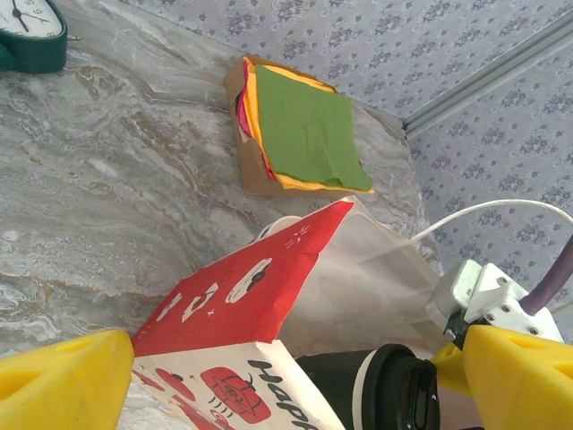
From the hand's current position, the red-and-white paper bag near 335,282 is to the right.
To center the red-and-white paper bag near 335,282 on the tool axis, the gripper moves 35 millimetres right and 110 millimetres down.
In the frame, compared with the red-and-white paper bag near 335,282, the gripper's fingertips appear lower.
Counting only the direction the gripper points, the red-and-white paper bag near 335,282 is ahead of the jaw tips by 178 millimetres.
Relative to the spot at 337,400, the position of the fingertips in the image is higher.
